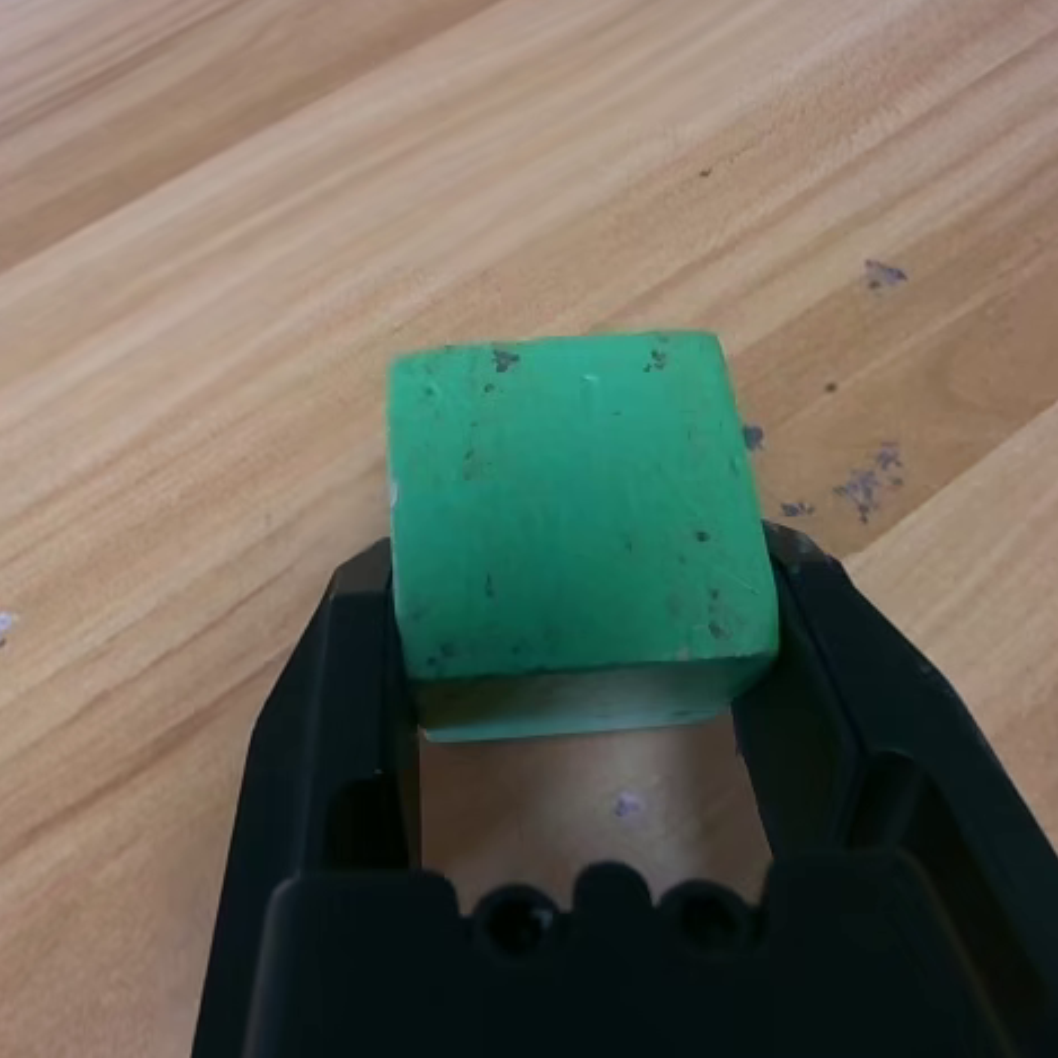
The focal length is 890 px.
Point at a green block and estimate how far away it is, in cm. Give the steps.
Pixel: (587, 585)
Endpoints: (393, 549), (759, 519)
Span in the image = √((759 - 393)² + (549 - 519)²) = 367 px
Real span ≈ 3.9 cm
Distance from the camera = focal length · real span / span in the image = 890 · 3.9 / 367 = 9.5 cm
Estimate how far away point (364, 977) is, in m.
0.06
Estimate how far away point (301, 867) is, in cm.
7.2
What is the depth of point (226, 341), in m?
0.16
